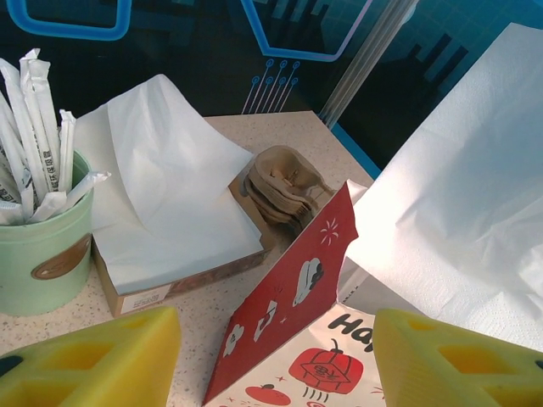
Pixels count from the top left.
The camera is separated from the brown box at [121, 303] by 342 millimeters.
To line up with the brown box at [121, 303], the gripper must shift left.
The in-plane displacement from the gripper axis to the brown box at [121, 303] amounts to 161 millimeters left and 176 millimeters down.
